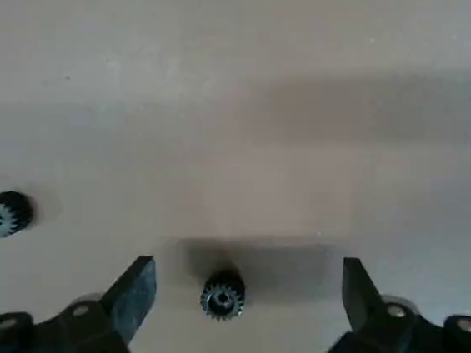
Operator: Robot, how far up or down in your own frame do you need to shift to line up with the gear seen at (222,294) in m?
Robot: 0.02 down
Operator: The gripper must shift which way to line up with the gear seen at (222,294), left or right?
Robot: left
